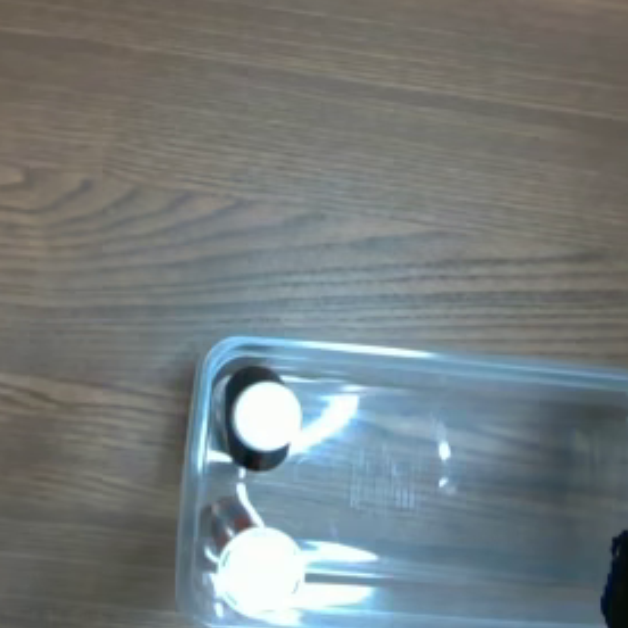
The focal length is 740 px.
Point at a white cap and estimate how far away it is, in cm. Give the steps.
Location: (265, 424)
Endpoints: (250, 385), (281, 446)
Size in pixels = √((281 − 250)² + (446 − 385)²) = 68 px
Actual size ≈ 2.9 cm
Distance = focal length × actual size / size in pixels = 740 × 2.9 / 68 = 31.6 cm
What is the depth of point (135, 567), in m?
0.413
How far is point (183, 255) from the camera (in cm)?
44.9
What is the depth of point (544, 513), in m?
0.448
